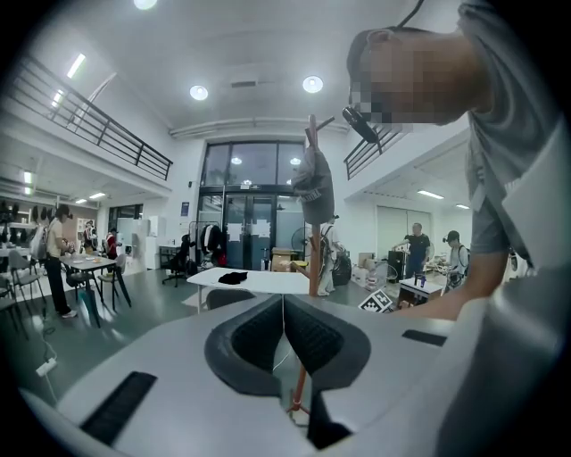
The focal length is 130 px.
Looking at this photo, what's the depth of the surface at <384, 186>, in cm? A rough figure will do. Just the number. 317
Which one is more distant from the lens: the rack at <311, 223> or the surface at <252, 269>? surface at <252, 269>
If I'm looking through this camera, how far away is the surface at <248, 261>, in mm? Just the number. 4093
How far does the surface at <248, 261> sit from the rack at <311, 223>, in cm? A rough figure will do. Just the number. 394
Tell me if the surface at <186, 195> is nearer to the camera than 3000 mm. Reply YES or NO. NO.
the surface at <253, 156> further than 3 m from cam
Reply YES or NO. YES.
